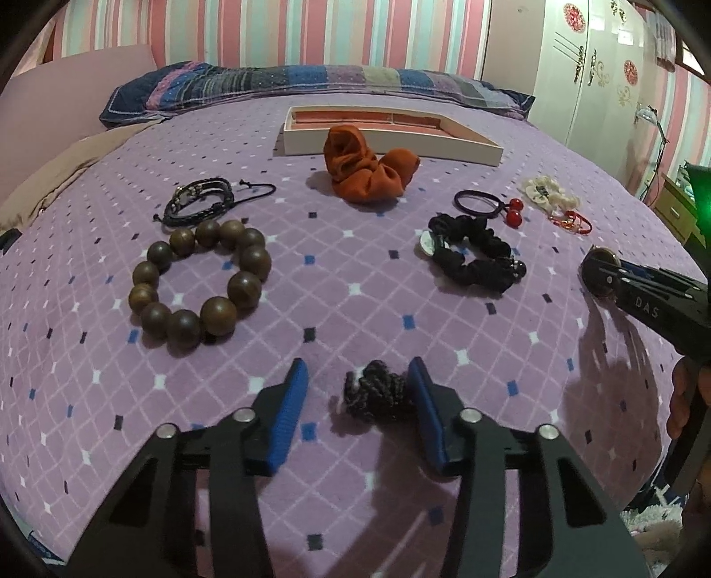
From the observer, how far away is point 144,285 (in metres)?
0.12

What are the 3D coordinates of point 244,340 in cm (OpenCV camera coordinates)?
(-5.6, 2.5, 13.0)

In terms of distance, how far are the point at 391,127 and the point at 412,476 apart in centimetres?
54.1

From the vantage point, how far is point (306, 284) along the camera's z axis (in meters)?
0.16

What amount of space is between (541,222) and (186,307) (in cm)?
32.2

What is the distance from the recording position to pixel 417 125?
1.667 feet

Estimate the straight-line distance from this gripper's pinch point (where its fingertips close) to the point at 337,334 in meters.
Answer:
0.02

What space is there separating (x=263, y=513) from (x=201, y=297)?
11.8cm

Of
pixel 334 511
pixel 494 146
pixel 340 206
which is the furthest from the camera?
pixel 494 146

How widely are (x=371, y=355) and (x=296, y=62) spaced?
1.88 metres

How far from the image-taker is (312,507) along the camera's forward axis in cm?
8.4

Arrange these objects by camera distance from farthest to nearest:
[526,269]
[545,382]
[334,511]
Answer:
[526,269], [545,382], [334,511]

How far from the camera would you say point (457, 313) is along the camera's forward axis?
150 mm

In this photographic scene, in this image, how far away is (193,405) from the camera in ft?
0.34

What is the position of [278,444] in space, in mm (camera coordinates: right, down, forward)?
(-23, 46, 71)

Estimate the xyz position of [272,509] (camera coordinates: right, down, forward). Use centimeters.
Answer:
(-3.4, 8.8, 8.1)

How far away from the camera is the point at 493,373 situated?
127 millimetres

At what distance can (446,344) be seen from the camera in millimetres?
137

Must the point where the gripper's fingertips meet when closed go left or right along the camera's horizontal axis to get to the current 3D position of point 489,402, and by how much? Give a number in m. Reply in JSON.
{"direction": "right", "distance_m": 0.068}

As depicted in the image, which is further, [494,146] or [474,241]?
[494,146]

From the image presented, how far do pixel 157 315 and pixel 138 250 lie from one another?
99 millimetres

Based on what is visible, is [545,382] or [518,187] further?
[518,187]

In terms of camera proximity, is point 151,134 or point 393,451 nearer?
point 393,451

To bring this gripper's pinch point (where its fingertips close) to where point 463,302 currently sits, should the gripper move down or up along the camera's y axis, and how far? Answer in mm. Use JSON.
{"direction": "up", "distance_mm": 28}

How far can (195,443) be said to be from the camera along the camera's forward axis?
63 mm

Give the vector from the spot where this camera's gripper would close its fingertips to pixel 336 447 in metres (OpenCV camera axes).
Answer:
(-0.008, 0.031, -0.028)

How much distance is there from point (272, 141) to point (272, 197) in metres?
0.22
